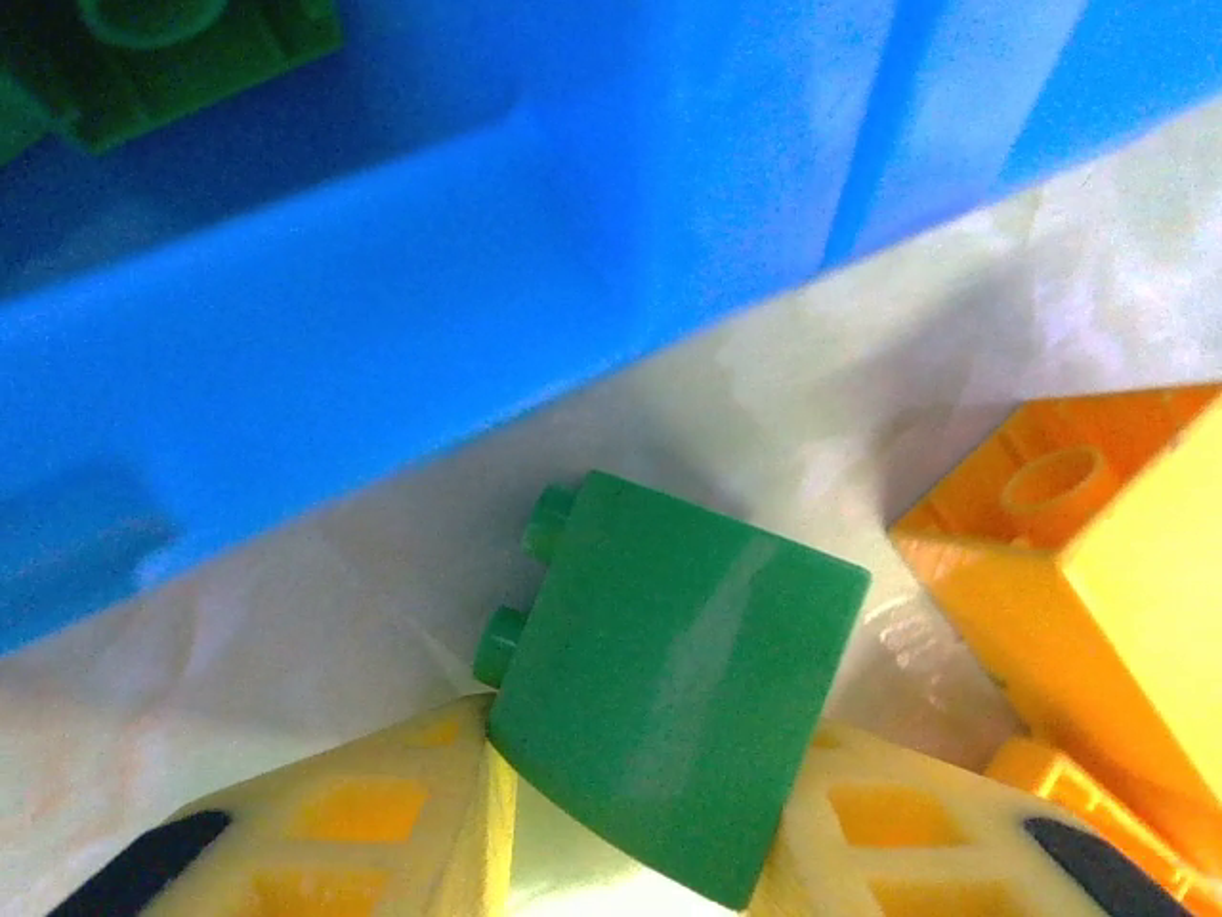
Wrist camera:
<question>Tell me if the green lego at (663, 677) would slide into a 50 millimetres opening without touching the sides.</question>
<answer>Yes</answer>
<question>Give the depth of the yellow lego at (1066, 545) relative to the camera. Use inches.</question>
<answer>3.1 inches</answer>
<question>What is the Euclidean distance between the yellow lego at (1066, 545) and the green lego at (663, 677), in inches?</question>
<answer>1.8 inches</answer>
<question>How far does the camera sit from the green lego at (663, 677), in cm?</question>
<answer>7.0 centimetres</answer>
